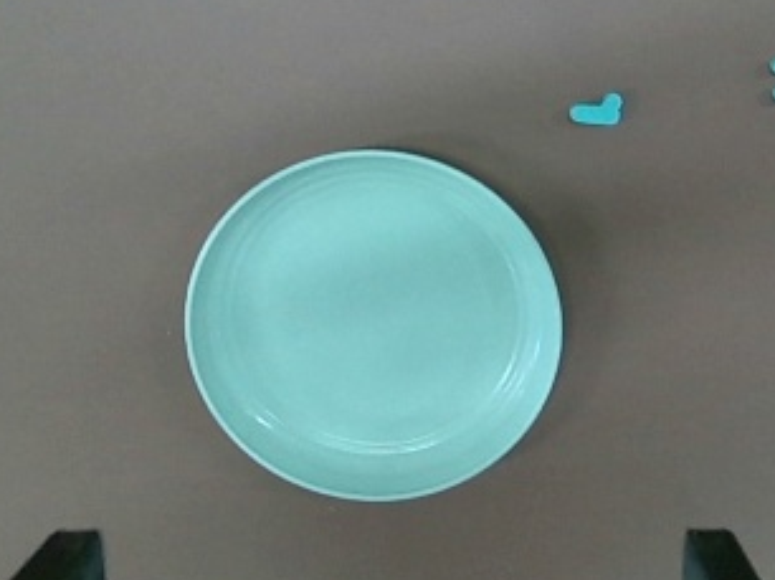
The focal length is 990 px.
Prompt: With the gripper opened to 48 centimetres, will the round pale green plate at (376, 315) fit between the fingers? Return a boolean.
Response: true

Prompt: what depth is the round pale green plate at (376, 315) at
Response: ~0.537 metres

